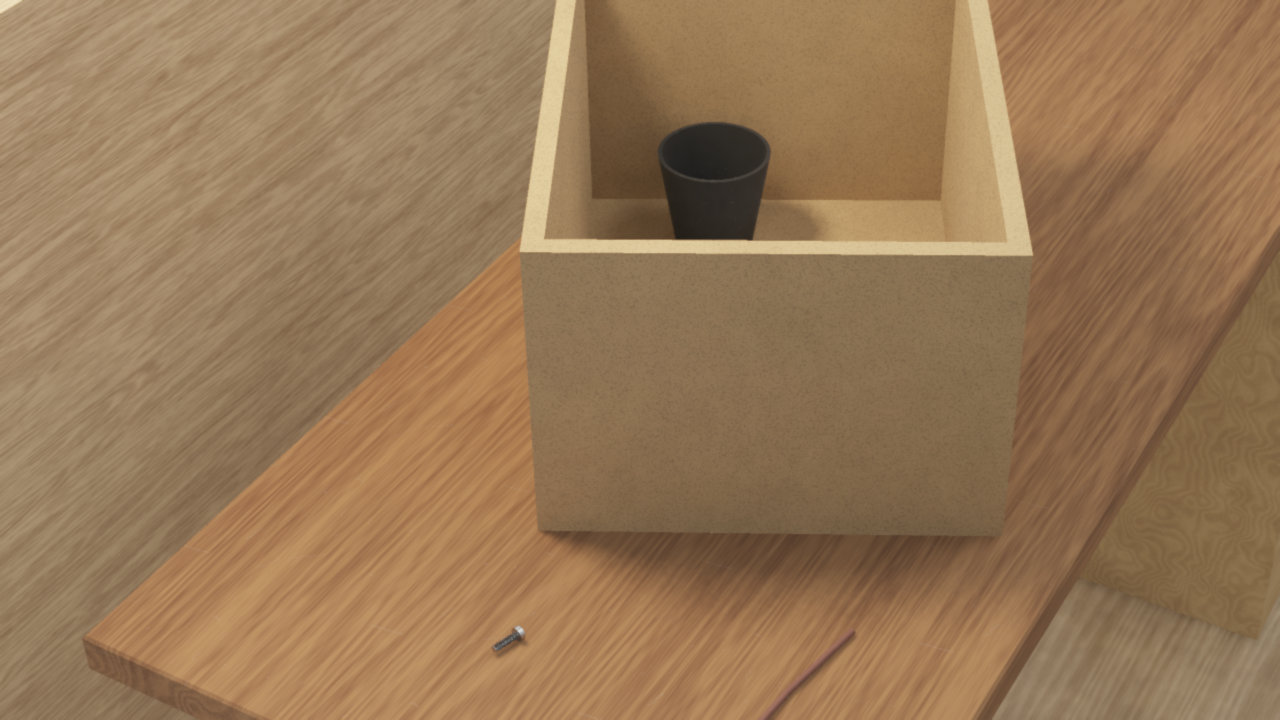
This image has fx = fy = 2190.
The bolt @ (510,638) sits 1.33 metres from the camera.
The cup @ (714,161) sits 1.68 metres from the camera.
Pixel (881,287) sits 1.29 metres from the camera.
